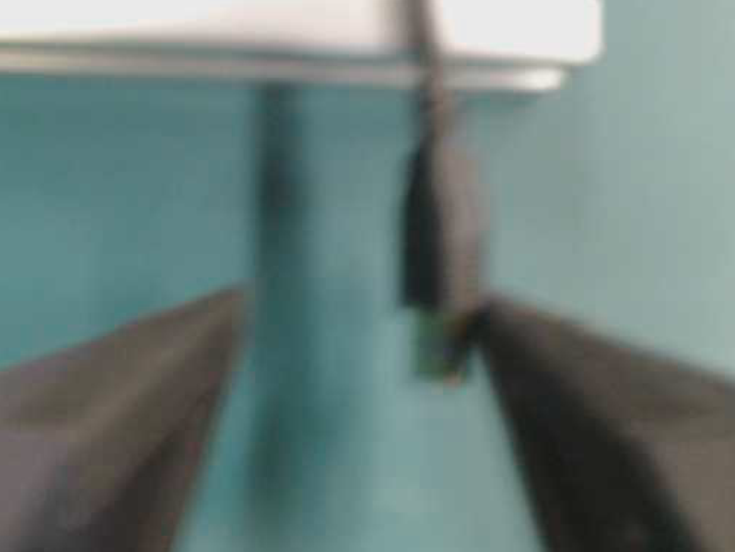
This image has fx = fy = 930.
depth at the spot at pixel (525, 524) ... 0.190 meters
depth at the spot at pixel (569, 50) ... 0.167 meters
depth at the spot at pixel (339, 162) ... 0.187 meters
